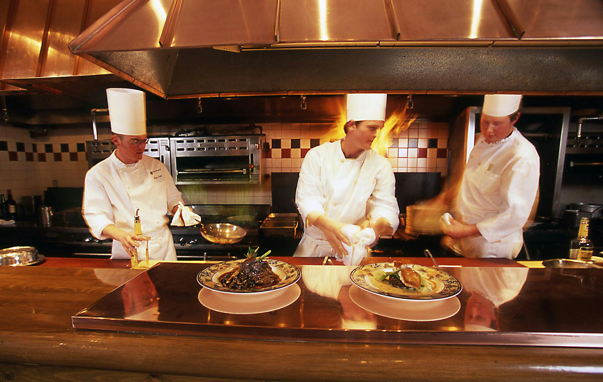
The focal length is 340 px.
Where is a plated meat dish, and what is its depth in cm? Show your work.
Pixel: (251, 273)
Edges: (218, 281), (271, 268)
Size in the image = √((271 - 218)² + (281 - 268)²) = 55 px
Physical size ≈ 15.6 cm
Depth = focal length · physical size / size in the image = 340 · 15.6 / 55 = 96.4 cm
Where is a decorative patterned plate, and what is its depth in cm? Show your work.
Pixel: (392, 291)
Edges: (349, 277), (462, 288)
Size in the image = √((462 - 349)² + (288 - 277)²) = 114 px
Physical size ≈ 31.5 cm
Depth = focal length · physical size / size in the image = 340 · 31.5 / 114 = 93.9 cm
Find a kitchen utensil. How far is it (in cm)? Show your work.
Pixel: (222, 233)
Edges: (199, 230), (247, 234)
Size in the image = √((247 - 199)² + (234 - 230)²) = 48 px
Physical size ≈ 29.9 cm
Depth = focal length · physical size / size in the image = 340 · 29.9 / 48 = 211.8 cm
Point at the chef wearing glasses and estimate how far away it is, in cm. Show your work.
Pixel: (130, 185)
Edges: (122, 89), (141, 259)
Size in the image = √((141 - 122)² + (259 - 89)²) = 171 px
Physical size ≈ 91.4 cm
Depth = focal length · physical size / size in the image = 340 · 91.4 / 171 = 181.7 cm
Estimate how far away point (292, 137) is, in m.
2.66
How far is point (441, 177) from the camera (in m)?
2.63
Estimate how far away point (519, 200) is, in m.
1.56
